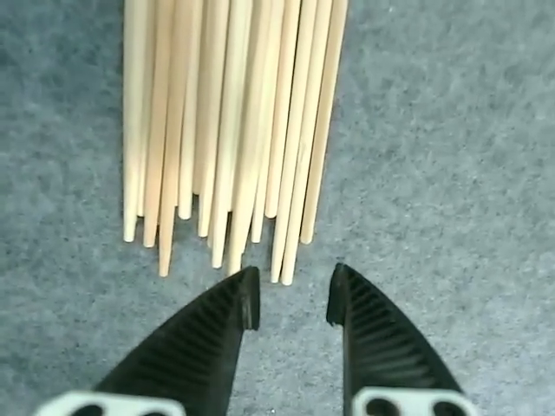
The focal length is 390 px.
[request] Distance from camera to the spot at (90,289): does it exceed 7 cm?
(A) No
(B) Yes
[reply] B
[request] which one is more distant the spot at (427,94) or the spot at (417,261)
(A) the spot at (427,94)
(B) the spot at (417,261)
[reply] B
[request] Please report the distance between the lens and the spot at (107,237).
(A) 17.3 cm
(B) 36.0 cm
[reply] A
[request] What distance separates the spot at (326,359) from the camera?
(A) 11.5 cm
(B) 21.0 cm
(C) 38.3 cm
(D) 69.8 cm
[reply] B
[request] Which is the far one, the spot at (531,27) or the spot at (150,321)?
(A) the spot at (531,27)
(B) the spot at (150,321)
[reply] B
